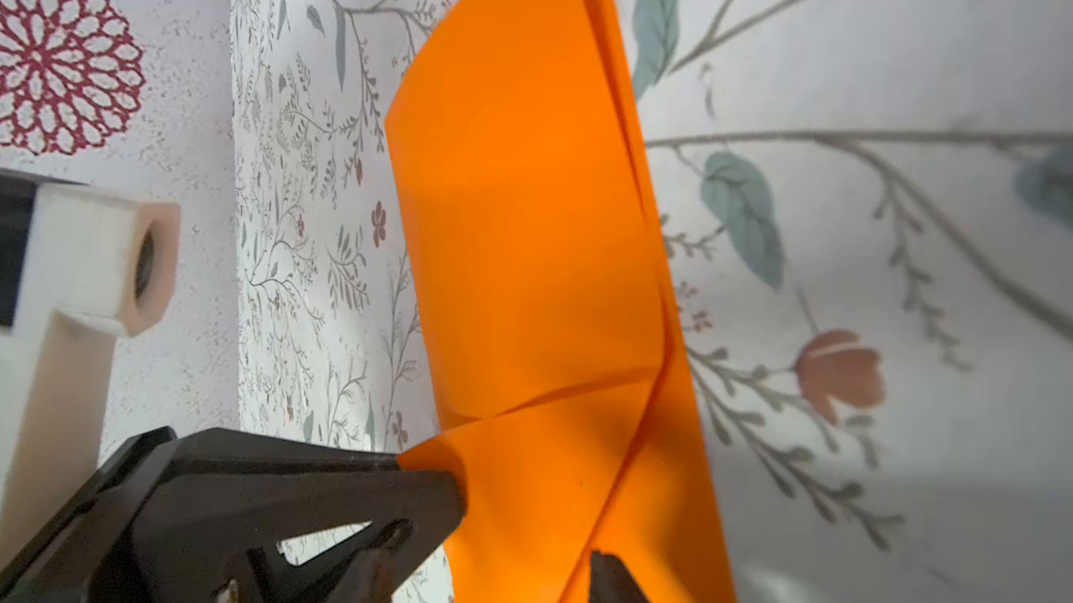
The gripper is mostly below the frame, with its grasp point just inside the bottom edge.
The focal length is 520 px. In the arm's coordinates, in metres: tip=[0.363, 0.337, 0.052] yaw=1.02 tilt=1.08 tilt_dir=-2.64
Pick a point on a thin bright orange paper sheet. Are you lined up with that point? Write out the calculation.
Thin bright orange paper sheet: pixel (563, 386)
Spot straight below the gripper: (607, 539)
Gap right in the image ≈ -0.012 m
Gap up in the image ≈ 0.029 m
Image right, in the arm's axes = (cos(yaw), sin(yaw)) = (cos(1.02), sin(1.02)) = (0.523, 0.852)
Image up, in the arm's axes = (-sin(yaw), cos(yaw)) = (-0.852, 0.523)
Move = gap right · image right + gap up · image up = -0.012 · (0.523, 0.852) + 0.029 · (-0.852, 0.523) = (-0.031, 0.005) m
Goal = tip + move = (0.363, 0.337) + (-0.031, 0.005) = (0.332, 0.342) m
Distance to move = √((-0.031)² + 0.005²) = 0.031 m
Lined up (within 0.02 m)? 0.031 ≥ 0.02, so no
